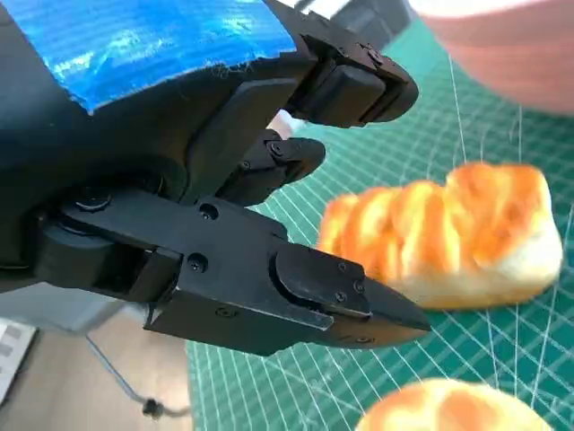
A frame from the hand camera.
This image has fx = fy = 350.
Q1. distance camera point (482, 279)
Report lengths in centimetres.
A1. About 13.4 centimetres from the camera.

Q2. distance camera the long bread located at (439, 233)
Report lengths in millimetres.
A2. It's 142 millimetres away.

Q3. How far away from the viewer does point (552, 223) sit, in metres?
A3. Approximately 0.125 metres.

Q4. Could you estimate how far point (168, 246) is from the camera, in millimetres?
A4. Approximately 65 millimetres.

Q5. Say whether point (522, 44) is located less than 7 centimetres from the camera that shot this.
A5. No

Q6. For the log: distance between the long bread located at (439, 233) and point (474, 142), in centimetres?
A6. Straight line: 10.3 centimetres.

